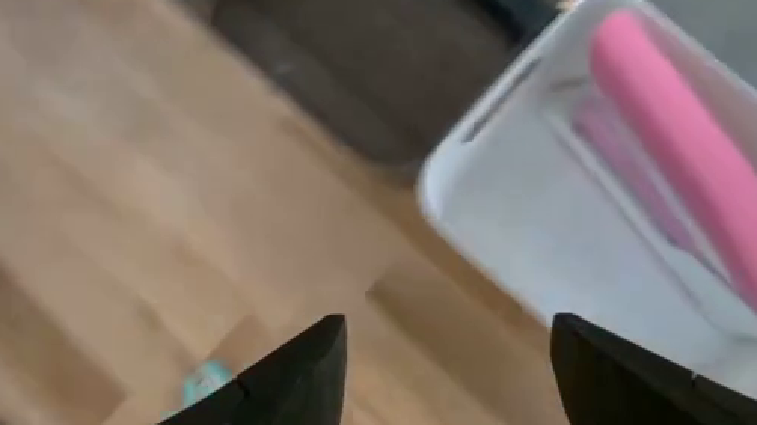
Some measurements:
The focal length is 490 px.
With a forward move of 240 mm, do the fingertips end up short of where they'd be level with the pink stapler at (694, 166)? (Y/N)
N.

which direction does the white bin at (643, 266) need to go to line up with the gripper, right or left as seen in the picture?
Left.

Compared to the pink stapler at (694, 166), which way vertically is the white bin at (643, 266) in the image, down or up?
Down.

